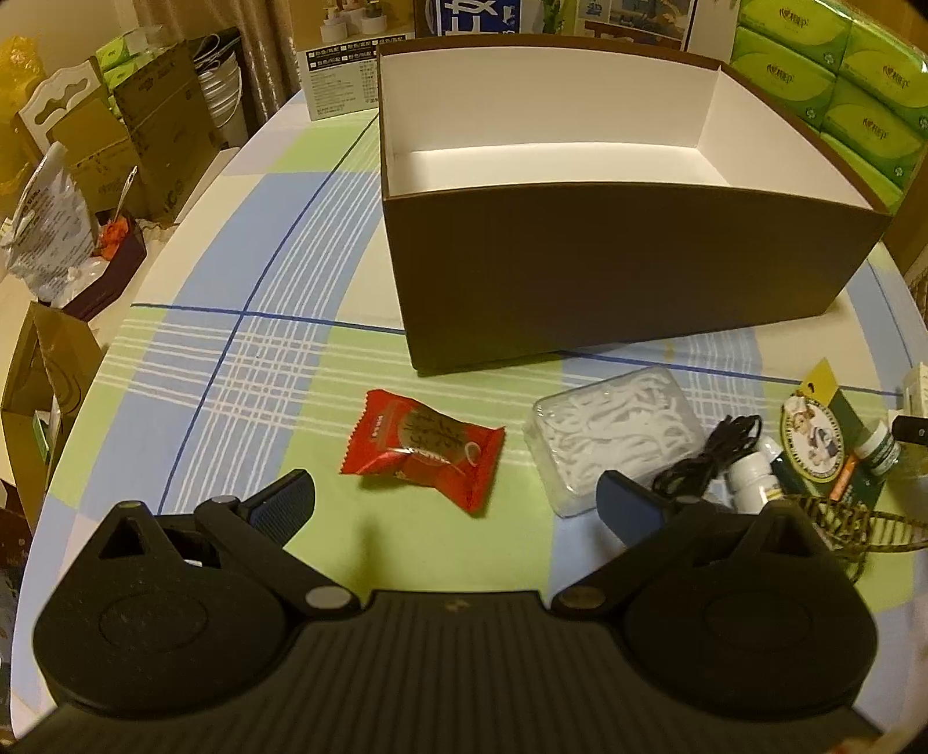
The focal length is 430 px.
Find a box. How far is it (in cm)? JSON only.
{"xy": [627, 273], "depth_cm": 19.5}
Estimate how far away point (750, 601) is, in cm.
4.9
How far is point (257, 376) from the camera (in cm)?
24.8
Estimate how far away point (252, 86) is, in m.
1.13
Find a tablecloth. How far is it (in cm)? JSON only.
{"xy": [244, 372], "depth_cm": 25.1}
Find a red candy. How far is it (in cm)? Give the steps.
Pixel: (424, 450)
Edge pixels: (354, 428), (495, 474)
Size in pixels = √((495 − 354)² + (474 − 428)²) = 148 px
True size ≈ 7.2 cm
Depth = focal length × true size / size in pixels = 430 × 7.2 / 148 = 20.9 cm
